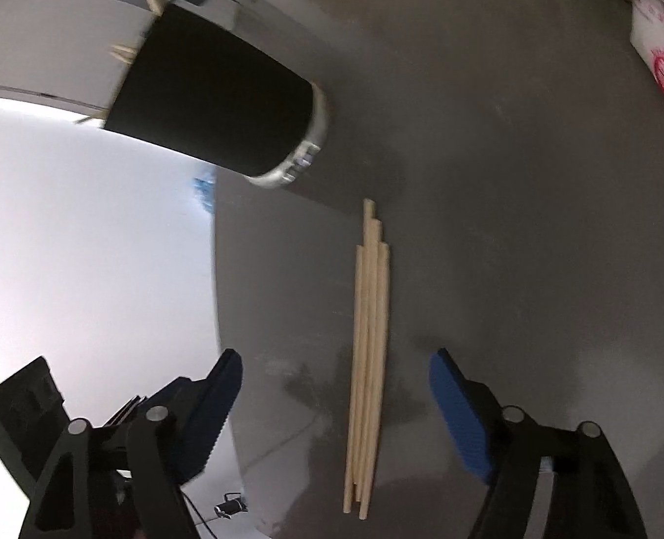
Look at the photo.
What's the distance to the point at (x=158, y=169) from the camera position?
Approximately 1339 mm.

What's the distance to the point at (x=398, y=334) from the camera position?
Approximately 173 mm.

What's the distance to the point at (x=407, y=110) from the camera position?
Approximately 185 mm.

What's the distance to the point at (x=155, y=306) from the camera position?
Approximately 1198 mm.

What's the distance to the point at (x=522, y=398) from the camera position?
Approximately 122 mm.

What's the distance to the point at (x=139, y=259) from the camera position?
Approximately 1186 mm.

